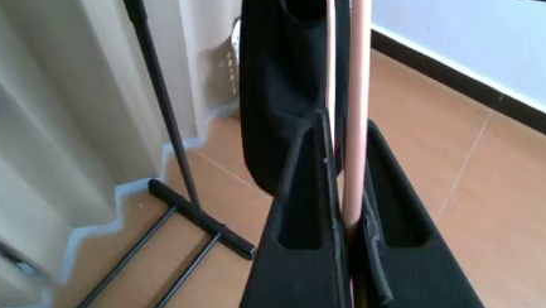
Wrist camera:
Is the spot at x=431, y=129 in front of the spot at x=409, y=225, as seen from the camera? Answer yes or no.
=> no
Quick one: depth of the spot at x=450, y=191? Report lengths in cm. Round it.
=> approx. 132 cm
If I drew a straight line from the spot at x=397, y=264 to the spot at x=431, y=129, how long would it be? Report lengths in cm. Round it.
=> approx. 149 cm
